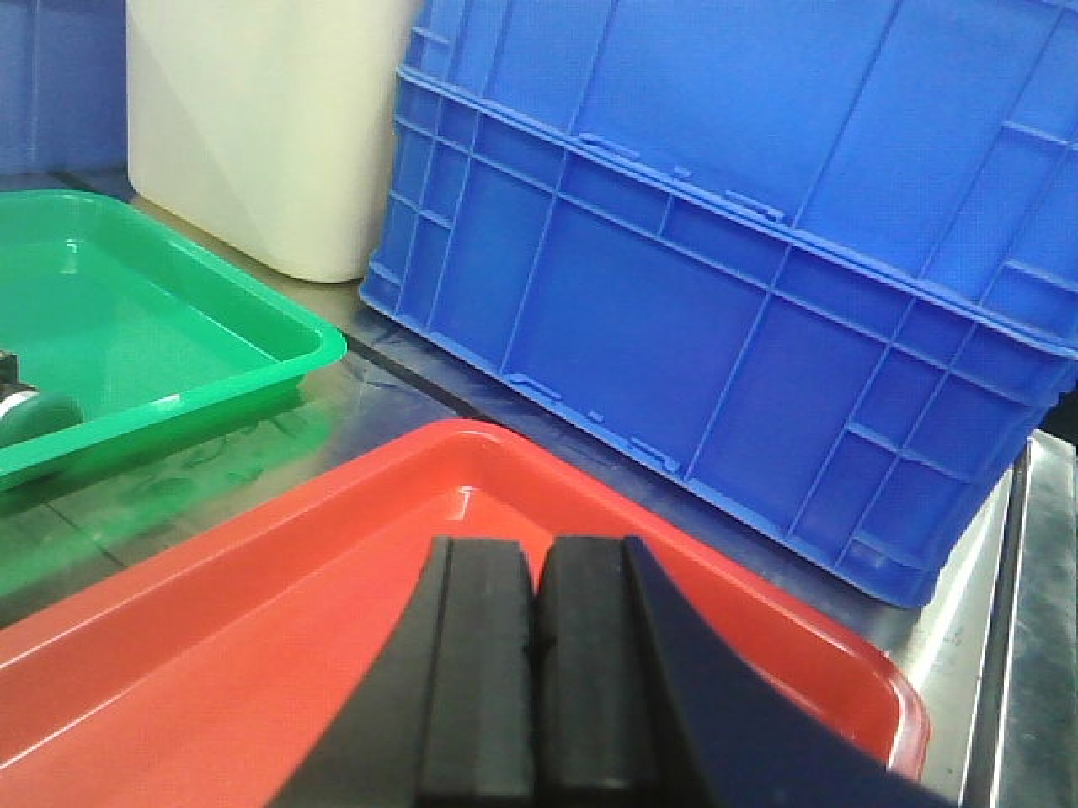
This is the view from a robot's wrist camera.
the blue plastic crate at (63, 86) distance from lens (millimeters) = 629
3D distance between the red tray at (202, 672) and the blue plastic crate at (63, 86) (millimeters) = 521
